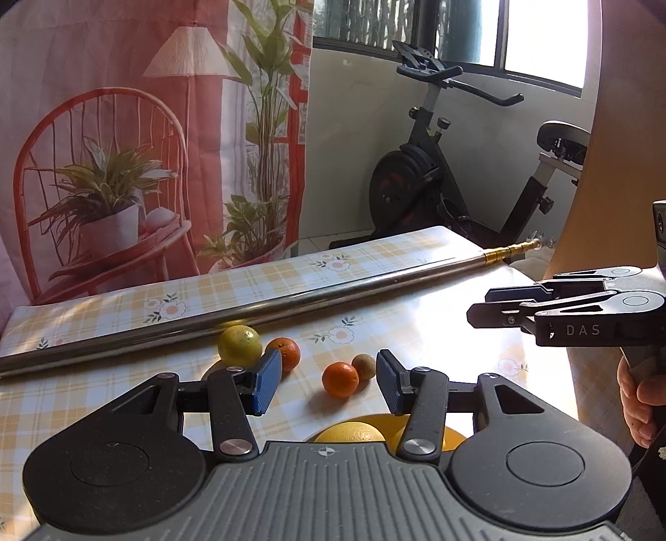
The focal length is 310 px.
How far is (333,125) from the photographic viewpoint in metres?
1.35

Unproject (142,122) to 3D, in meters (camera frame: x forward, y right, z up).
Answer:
(0.482, -0.367, 0.317)

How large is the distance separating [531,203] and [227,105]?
913 mm

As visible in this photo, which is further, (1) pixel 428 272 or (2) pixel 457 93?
(2) pixel 457 93

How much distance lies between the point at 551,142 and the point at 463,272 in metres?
0.53

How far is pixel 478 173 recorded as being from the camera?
119.4cm

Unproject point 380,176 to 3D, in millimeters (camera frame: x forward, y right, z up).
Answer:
(1425, 257, 506)

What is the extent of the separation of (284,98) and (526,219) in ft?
2.77

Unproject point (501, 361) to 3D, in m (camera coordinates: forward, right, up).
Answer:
(0.344, 0.222, -0.102)

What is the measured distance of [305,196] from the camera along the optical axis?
57.81 inches

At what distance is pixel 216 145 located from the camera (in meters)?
0.69

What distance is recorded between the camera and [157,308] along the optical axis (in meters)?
0.39

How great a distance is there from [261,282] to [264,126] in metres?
0.57

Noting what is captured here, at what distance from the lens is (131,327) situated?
348mm

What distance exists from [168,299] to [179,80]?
467 millimetres

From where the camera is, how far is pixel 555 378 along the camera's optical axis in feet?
1.03

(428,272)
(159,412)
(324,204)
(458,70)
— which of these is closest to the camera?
(159,412)

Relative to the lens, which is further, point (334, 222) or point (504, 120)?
point (334, 222)

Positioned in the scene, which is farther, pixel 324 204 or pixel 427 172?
pixel 324 204

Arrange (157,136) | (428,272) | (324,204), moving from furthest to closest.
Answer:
(324,204), (157,136), (428,272)

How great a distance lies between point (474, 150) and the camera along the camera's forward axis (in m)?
1.18

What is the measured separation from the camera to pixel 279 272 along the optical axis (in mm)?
485

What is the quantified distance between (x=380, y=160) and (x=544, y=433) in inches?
59.77
